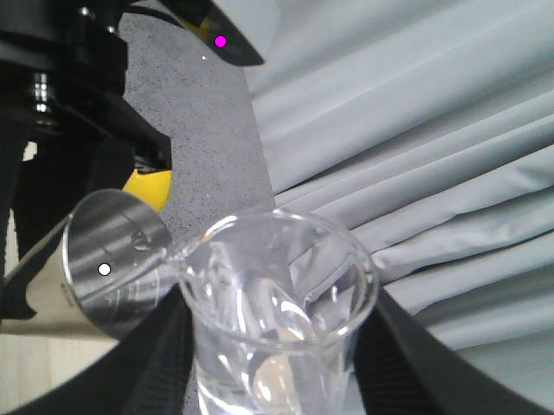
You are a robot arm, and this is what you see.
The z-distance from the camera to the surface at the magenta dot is 15.2cm.
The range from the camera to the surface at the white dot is 13.5cm.
